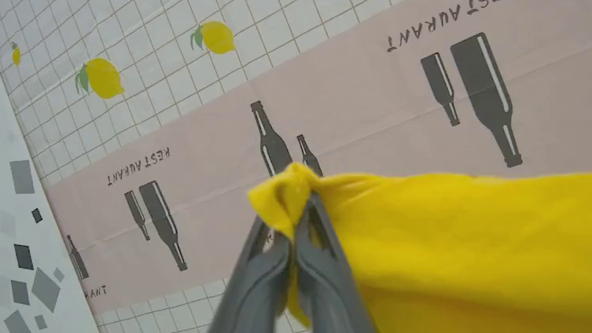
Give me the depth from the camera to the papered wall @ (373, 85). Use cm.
About 57.9 cm from the camera.
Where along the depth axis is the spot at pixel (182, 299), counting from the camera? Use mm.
Roughly 721 mm.
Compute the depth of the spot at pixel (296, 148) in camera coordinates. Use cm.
I'd estimate 62.3 cm.
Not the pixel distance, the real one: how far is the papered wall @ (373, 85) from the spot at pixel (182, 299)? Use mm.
My estimate is 521 mm.
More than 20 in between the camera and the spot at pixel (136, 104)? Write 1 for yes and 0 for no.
1
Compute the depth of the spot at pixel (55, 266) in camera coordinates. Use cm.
Roughly 81.6 cm.
